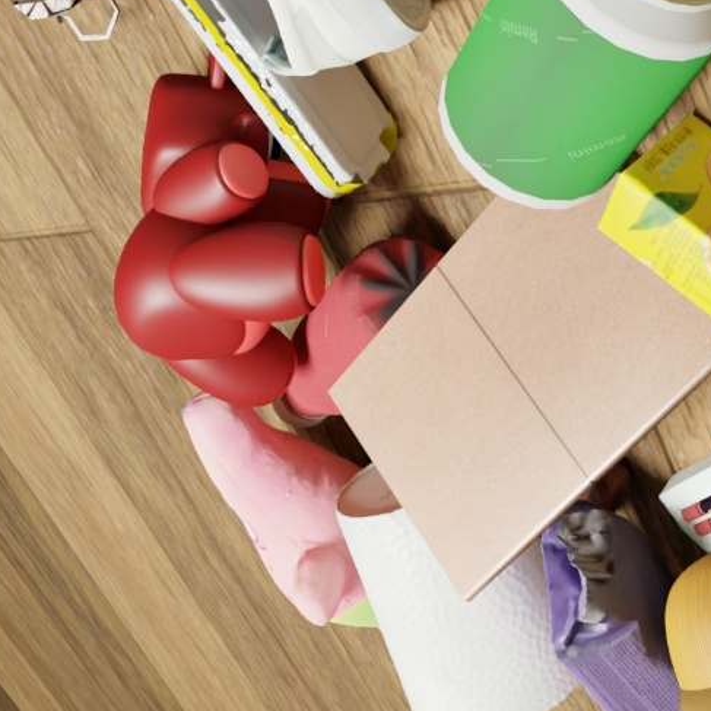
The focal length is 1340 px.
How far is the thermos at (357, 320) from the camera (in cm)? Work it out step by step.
Edge pixels: (407, 236), (287, 422)
Real size across the line of sight ≈ 13.9 cm
Size in the image = √((407 - 287)² + (422 - 236)²) = 221 px
Depth = focal length × real size / size in the image = 1340 × 13.9 / 221 = 84.3 cm
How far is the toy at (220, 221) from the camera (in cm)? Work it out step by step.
Edge pixels: (249, 104), (193, 385)
Real size across the line of sight ≈ 16.5 cm
Size in the image = √((249 - 193)² + (385 - 104)²) = 287 px
Depth = focal length × real size / size in the image = 1340 × 16.5 / 287 = 77.0 cm
